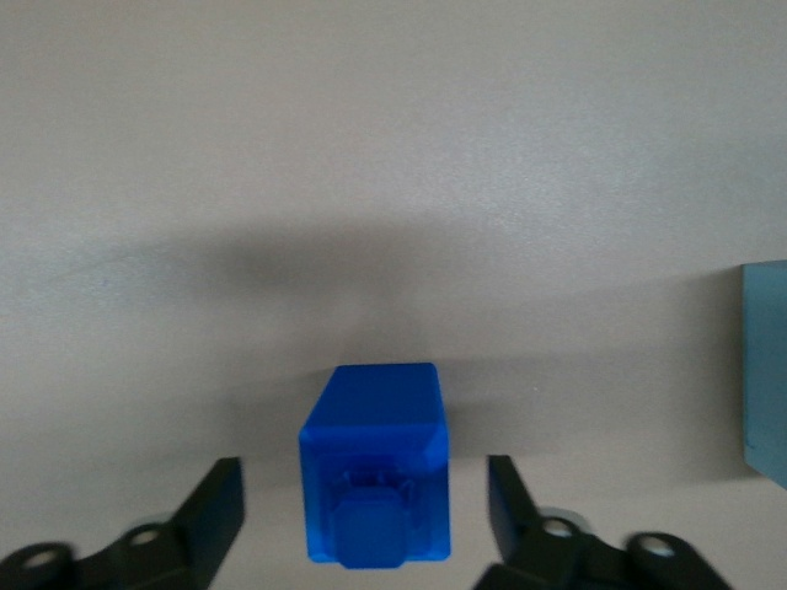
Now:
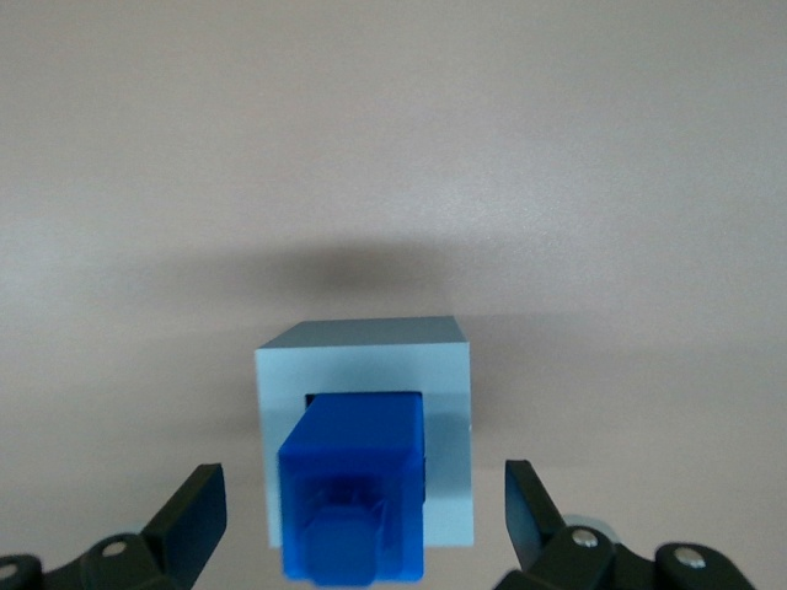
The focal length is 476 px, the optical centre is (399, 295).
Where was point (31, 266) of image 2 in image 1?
[353, 216]
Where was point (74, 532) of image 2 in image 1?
[419, 572]
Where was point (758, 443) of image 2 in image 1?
out of view
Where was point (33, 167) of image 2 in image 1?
[355, 77]
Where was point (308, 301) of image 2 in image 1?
[746, 242]
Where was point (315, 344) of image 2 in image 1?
out of view
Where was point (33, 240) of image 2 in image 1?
[356, 180]
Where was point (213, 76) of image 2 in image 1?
out of view
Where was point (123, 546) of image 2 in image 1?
on the gripper
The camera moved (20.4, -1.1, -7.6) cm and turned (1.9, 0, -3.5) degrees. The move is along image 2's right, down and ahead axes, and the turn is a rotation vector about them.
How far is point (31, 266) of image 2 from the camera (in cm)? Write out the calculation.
Same point in image 1: (353, 216)
Lens distortion: small
With the camera's turn undone = (353, 216) rotated by (-1.9, 0, 3.5) degrees = (358, 229)
Shift in x = 358 − 31 = 327 px
Pixels from centre = 358 − 399 = -41 px
Depth = (focal length × move right − pixels from centre × move ahead) / shift = (476 × 20.4 − (-41) × (-7.6)) / 327 = (9710.4 − 311.6) / 327 = 9398.8 / 327 = 28.7 cm
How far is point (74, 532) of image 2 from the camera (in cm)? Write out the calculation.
Same point in image 1: (419, 572)
Lens distortion: small
With the camera's turn undone = (419, 572) rotated by (-1.9, 0, 3.5) degrees = (402, 594)
Shift in x = 402 − 74 = 328 px
Pixels from centre = 402 − 399 = 3 px
Depth = (focal length × move right − pixels from centre × move ahead) / shift = (476 × 20.4 − 3 × (-7.6)) / 328 = (9710.4 − (-22.8)) / 328 = 9733.2 / 328 = 29.7 cm
